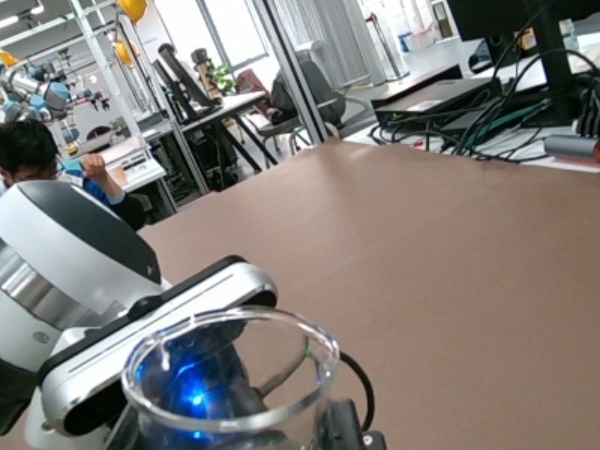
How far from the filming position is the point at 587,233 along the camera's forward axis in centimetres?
57.0

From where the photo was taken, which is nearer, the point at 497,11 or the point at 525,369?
the point at 525,369

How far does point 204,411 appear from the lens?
16.4 cm

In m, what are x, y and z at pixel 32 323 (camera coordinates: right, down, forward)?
(-0.137, 0.050, 0.292)

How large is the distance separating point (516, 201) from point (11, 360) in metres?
0.586

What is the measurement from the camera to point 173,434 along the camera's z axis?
0.129 meters

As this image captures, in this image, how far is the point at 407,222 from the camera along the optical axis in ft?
2.550

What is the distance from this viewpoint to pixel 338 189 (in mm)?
1033

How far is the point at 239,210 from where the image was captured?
3.831 ft

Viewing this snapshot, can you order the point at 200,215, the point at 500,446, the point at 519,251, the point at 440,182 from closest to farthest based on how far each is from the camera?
the point at 500,446, the point at 519,251, the point at 440,182, the point at 200,215

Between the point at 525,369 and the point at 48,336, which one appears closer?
the point at 48,336

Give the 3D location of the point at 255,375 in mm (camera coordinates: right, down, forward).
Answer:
(-13, 44, 169)

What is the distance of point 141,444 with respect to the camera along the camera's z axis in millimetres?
137

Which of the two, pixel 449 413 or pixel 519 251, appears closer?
pixel 449 413

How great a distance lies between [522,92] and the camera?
3.242 feet

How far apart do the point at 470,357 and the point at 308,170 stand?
2.752 feet

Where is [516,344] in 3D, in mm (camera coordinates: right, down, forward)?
(169, 93, 460)

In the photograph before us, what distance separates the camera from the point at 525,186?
2.397 ft

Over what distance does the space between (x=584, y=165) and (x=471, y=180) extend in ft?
0.477

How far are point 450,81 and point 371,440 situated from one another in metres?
1.263

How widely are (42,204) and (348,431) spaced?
22.5 cm

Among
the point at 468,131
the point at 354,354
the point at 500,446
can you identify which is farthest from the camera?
the point at 468,131

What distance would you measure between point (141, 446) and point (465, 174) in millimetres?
779
